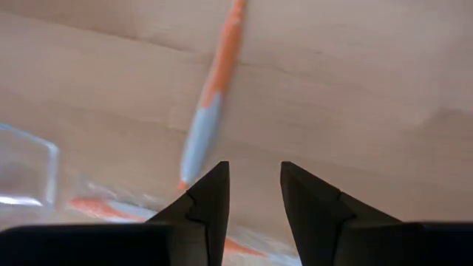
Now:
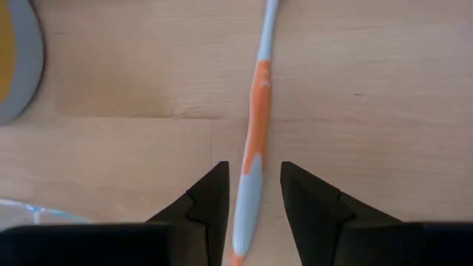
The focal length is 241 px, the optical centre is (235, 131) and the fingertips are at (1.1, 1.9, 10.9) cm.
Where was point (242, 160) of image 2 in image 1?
[200, 93]
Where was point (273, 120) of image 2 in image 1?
[238, 62]
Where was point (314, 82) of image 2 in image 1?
[282, 33]
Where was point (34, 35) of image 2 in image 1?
out of view
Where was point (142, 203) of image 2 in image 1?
[93, 126]
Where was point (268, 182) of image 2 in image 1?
[226, 119]
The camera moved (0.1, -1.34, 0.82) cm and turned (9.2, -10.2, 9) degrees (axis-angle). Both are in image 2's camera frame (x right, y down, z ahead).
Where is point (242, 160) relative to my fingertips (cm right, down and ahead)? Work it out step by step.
In image 1: (200, 93)
Lens distortion: small
Corrected for the turn = (200, 93) rotated by (-9.2, 10.2, -9) degrees = (241, 135)
Shift in y = 135 - 160 = -25 px
Pixels from centre = 135 - 131 = 4 px
Depth = (focal length * move down - pixels from centre * move ahead) / shift = (241 * (-1.34) - 4 * 0.82) / (-25) = (-322.94 - 3.28) / (-25) = -326.22 / (-25) = 13.0 cm
Right of the camera = (x - centre x) * depth / focal length = (242 - 235) * 13.0 / 241 = 0.4 cm
Down from the camera = (y - centre y) * depth / focal length = (160 - 131) * 13.0 / 241 = 1.6 cm
Offset = (right, down, depth) - fingertips = (0.4, 1.6, 13.0) - (1.1, 1.9, 10.9) = (-0.7, -0.3, 2.1) cm
If I closed now, would that point be between the fingertips? no
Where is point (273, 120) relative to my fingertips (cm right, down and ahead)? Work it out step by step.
In image 1: (238, 62)
Lens distortion: small
Corrected for the turn = (238, 62) rotated by (-9.2, 10.2, -9) degrees = (273, 99)
Shift in y = 99 - 120 = -21 px
Pixels from centre = 99 - 131 = -32 px
Depth = (focal length * move down - pixels from centre * move ahead) / shift = (241 * (-1.34) - (-32) * 0.82) / (-21) = (-322.94 - (-26.24)) / (-21) = -296.7 / (-21) = 14.1 cm
Right of the camera = (x - centre x) * depth / focal length = (273 - 235) * 14.1 / 241 = 2.2 cm
Down from the camera = (y - centre y) * depth / focal length = (120 - 131) * 14.1 / 241 = -0.6 cm
Offset = (right, down, depth) - fingertips = (2.2, -0.6, 14.1) - (1.1, 1.9, 10.9) = (1.1, -2.5, 3.2) cm
If I closed now, would that point be between the fingertips? no
